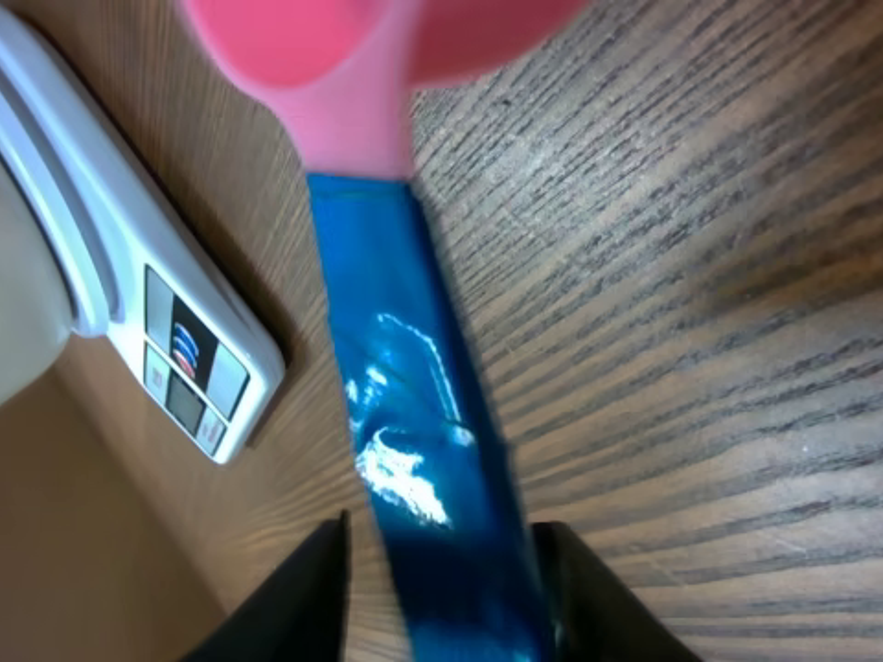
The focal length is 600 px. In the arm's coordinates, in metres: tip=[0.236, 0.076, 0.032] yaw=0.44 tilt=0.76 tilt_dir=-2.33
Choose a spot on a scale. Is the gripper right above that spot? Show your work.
Scale: at (151, 295)
Spot straight below the gripper: (597, 394)
Error right in the picture: about -0.173 m
Error up in the picture: about -0.046 m (as if seen from straight overhead; perspective puts the point's pixel above the landing spot)
Picture right, in the arm's axes = (cos(yaw), sin(yaw)) = (cos(0.44), sin(0.44)) = (0.905, 0.426)
Picture up, in the arm's axes = (-sin(yaw), cos(yaw)) = (-0.426, 0.905)
Move = error right * picture right + error up * picture up = -0.173 * (0.905, 0.426) + (-0.046) * (-0.426, 0.905) = (-0.137, -0.115) m
New position = tip + move = (0.236, 0.076) + (-0.137, -0.115) = (0.099, -0.039) m
Distance to move = sqrt((-0.137)^2 + (-0.115)^2) = 0.179 m
Lined up (within 0.02 m)? 0.179 >= 0.02, so no
